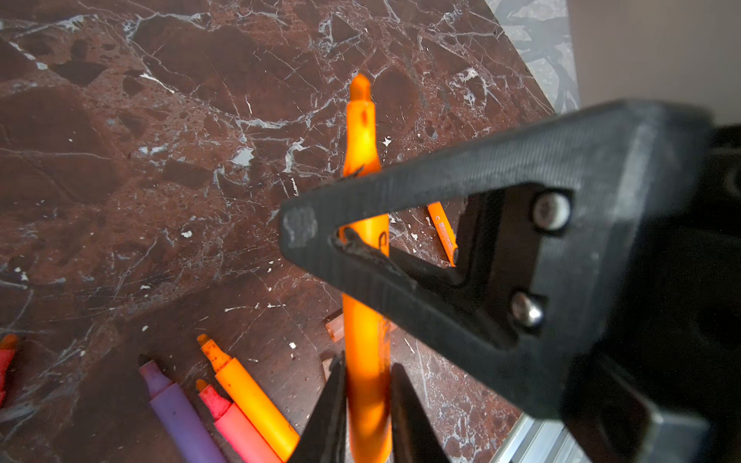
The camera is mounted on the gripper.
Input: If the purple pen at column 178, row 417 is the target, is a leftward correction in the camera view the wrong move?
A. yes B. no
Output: B
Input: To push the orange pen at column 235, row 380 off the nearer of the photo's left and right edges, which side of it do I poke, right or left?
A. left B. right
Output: B
